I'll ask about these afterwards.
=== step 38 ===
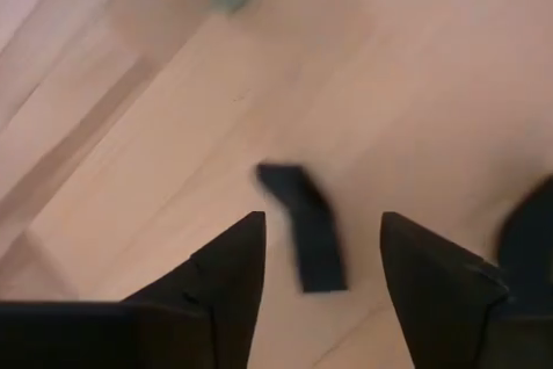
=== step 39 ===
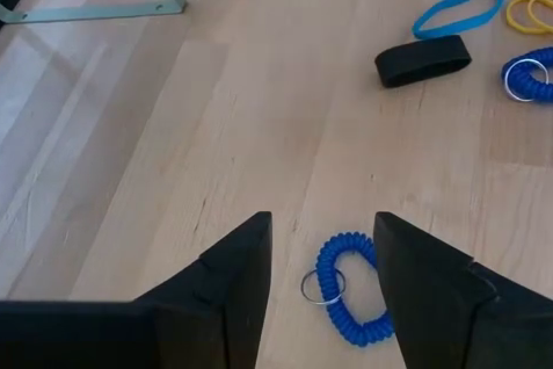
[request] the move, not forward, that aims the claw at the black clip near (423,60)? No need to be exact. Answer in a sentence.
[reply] Adjust 74 millimetres right and 37 millimetres up.
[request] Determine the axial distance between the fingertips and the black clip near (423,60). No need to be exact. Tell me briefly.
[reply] Approximately 145 millimetres.
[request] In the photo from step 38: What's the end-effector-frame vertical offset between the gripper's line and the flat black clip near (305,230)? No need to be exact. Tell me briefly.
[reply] Should be 24 millimetres down.
